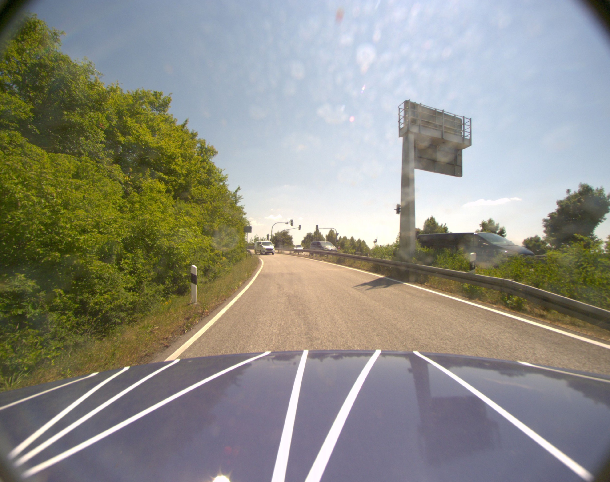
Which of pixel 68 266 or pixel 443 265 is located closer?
pixel 68 266

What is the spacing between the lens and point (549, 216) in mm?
23095

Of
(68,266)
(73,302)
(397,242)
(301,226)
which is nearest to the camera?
(68,266)

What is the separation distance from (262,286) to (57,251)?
5746 mm

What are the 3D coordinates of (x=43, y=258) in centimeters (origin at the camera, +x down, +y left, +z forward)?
(24, 429, 350)

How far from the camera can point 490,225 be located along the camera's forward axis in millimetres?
38983

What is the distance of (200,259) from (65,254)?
16.9 feet

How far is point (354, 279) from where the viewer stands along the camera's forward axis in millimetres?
9535

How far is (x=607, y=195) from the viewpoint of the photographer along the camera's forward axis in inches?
843

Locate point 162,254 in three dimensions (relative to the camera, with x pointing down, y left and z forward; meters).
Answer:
(0.31, 3.88, 5.79)

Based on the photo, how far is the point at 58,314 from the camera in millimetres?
3284

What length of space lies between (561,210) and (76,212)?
118 ft

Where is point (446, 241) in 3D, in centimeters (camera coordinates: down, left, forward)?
(-13, -765, 1165)

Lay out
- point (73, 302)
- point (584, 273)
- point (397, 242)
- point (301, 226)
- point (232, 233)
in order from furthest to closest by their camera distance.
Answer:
point (301, 226) → point (232, 233) → point (397, 242) → point (584, 273) → point (73, 302)

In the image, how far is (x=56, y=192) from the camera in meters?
3.06

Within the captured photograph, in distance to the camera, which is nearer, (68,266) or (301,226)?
(68,266)

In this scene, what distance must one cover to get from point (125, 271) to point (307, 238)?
68188mm

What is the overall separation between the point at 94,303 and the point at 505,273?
1008 centimetres

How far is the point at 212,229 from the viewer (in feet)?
32.4

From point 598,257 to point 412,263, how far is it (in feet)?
17.1

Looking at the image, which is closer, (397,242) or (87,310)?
(87,310)

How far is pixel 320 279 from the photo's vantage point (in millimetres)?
9785

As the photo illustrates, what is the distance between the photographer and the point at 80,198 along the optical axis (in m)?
3.88
